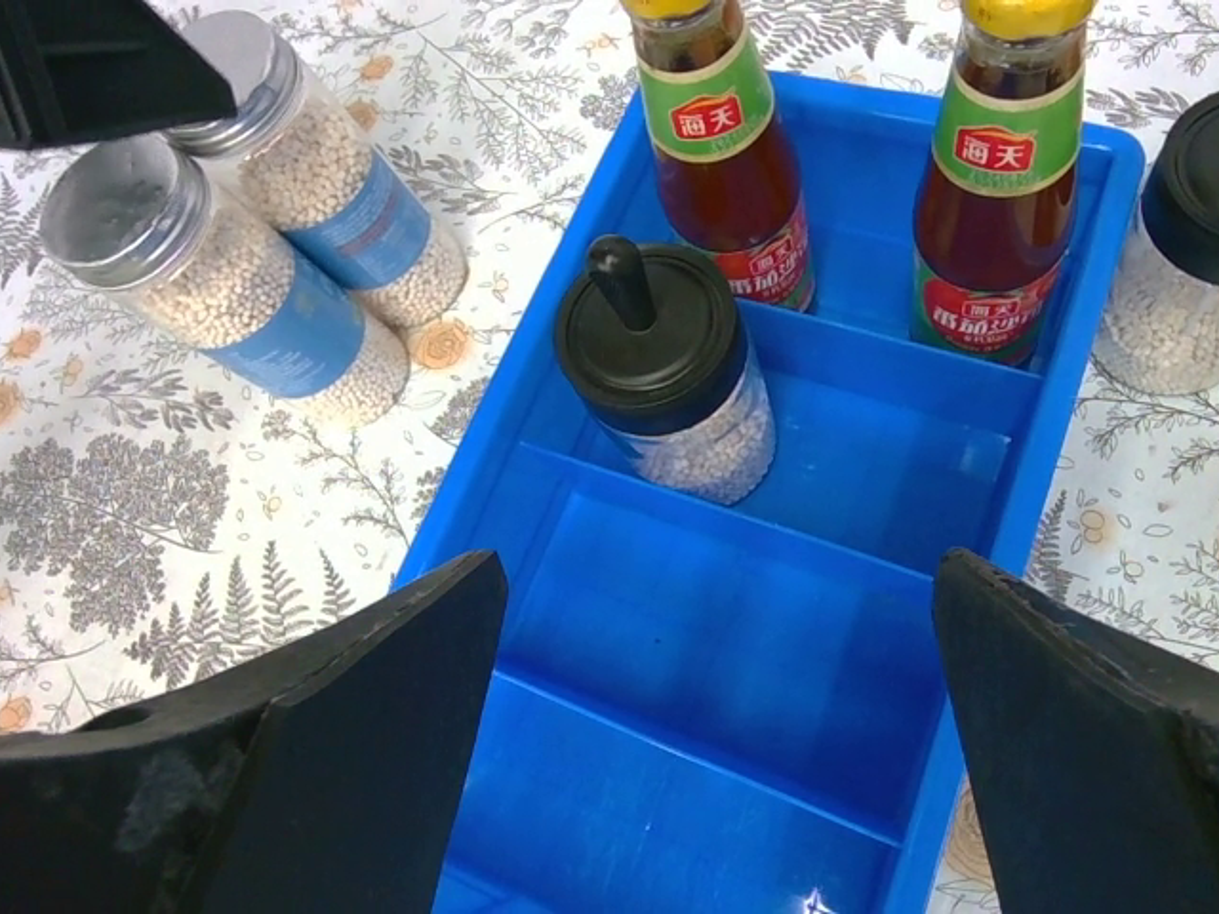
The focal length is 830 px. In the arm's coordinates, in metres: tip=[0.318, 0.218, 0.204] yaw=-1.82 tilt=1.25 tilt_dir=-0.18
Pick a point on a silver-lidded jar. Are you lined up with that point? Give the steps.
Silver-lidded jar: at (153, 237)
Spot straight below the gripper: (819, 682)
Error right in the picture ~ -0.209 m
Error up in the picture ~ 0.139 m
Picture right, in the arm's axes = (cos(yaw), sin(yaw)) = (cos(-1.82), sin(-1.82)) = (-0.247, -0.969)
Picture up, in the arm's axes = (-sin(yaw), cos(yaw)) = (0.969, -0.247)
Move = error right * picture right + error up * picture up = -0.209 * (-0.247, -0.969) + 0.139 * (0.969, -0.247) = (0.186, 0.168) m
Target = tip + move = (0.318, 0.218) + (0.186, 0.168) = (0.504, 0.386) m
Distance to move = sqrt(0.186**2 + 0.168**2) = 0.251 m
Lined up (within 0.02 m)? 0.251 >= 0.02, so no
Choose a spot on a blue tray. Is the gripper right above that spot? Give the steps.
Blue tray: at (719, 766)
Spot straight below the gripper: (819, 682)
Error right in the picture ~ -0.029 m
Error up in the picture ~ -0.032 m
Picture right, in the arm's axes = (cos(yaw), sin(yaw)) = (cos(-1.82), sin(-1.82)) = (-0.247, -0.969)
Picture up, in the arm's axes = (-sin(yaw), cos(yaw)) = (0.969, -0.247)
Move = error right * picture right + error up * picture up = -0.029 * (-0.247, -0.969) + (-0.032) * (0.969, -0.247) = (-0.024, 0.036) m
Target = tip + move = (0.318, 0.218) + (-0.024, 0.036) = (0.294, 0.254) m
Distance to move = sqrt((-0.024)**2 + 0.036**2) = 0.043 m
Lined up (within 0.02 m)? 0.043 >= 0.02, so no
